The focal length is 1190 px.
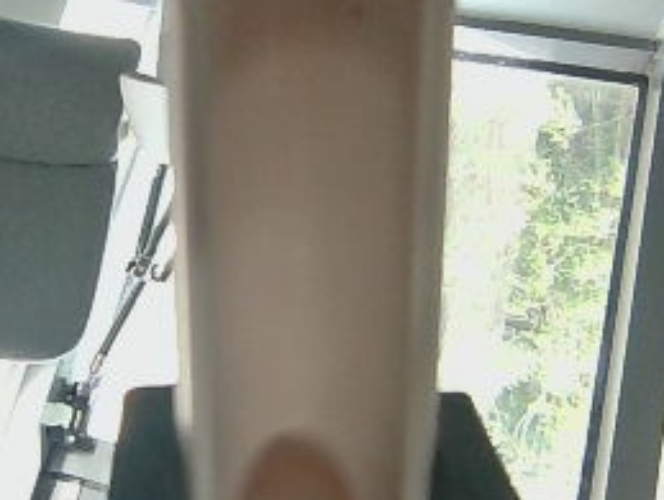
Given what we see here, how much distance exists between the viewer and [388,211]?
4.91 inches

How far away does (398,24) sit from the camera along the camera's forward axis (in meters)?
0.121

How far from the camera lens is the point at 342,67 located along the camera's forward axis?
12.2cm

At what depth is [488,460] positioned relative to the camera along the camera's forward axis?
0.131m

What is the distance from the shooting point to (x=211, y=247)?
0.417 feet

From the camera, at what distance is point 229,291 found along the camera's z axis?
0.127 m

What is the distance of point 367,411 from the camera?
0.129 metres

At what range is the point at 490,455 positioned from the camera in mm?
133

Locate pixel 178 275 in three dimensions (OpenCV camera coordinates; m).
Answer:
(-0.017, 0.003, 0.133)

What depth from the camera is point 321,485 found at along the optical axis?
131mm
